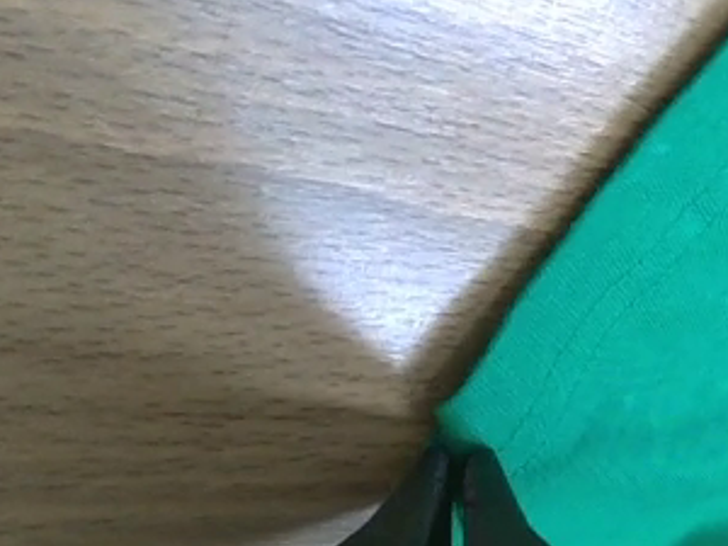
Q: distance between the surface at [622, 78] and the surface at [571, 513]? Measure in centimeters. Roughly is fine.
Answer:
Roughly 7 centimeters.
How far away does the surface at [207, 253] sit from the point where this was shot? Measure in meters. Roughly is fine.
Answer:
Roughly 0.13 meters.
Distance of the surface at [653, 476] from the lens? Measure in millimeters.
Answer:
Roughly 163 millimeters.
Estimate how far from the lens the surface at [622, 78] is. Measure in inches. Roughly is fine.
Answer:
Roughly 6 inches.
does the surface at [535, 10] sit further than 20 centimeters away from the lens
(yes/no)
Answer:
No.
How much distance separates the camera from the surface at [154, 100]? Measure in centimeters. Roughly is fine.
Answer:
Roughly 12 centimeters.
